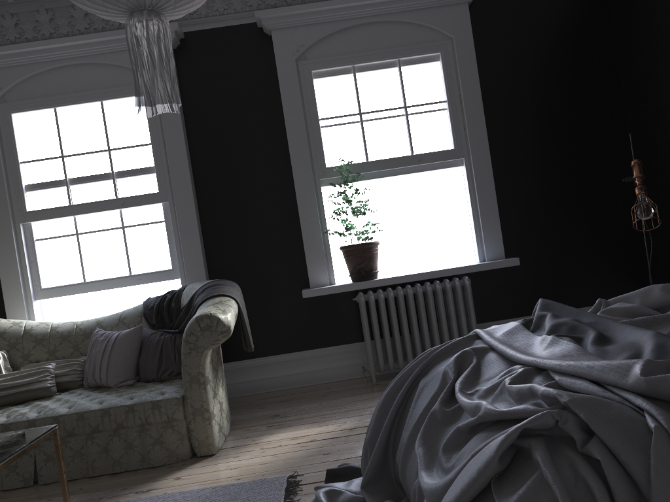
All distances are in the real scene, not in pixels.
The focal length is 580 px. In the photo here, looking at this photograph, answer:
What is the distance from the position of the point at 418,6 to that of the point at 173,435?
4.22 meters

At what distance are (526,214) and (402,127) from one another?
4.77 ft

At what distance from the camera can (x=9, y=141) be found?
530 cm

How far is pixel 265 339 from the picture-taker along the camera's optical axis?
5.49m

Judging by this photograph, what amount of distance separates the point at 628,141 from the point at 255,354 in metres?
4.11

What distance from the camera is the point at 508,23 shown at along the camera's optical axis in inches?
218

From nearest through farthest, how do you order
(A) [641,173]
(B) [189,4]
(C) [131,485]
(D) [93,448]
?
(B) [189,4]
(C) [131,485]
(D) [93,448]
(A) [641,173]

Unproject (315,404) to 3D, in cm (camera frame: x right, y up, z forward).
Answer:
(-16, -116, 476)

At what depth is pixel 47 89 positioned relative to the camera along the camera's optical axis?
209 inches

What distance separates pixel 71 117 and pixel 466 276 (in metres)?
3.89

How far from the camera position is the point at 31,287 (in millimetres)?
5331

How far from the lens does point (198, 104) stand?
5447mm

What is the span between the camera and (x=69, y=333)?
4.81 m

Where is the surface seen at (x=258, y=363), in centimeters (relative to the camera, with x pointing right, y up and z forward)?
(-73, -95, 548)

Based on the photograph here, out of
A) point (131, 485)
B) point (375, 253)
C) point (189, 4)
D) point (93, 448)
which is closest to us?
point (189, 4)

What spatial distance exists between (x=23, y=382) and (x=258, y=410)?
1784 mm

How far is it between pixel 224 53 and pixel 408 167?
2033 mm

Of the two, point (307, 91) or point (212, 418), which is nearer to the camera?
point (212, 418)

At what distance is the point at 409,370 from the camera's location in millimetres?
2932

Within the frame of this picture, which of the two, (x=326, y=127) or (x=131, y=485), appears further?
(x=326, y=127)

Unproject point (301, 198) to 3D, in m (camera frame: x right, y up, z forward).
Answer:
(-0.31, 0.59, 5.35)

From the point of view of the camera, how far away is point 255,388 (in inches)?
215

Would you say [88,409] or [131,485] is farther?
[88,409]
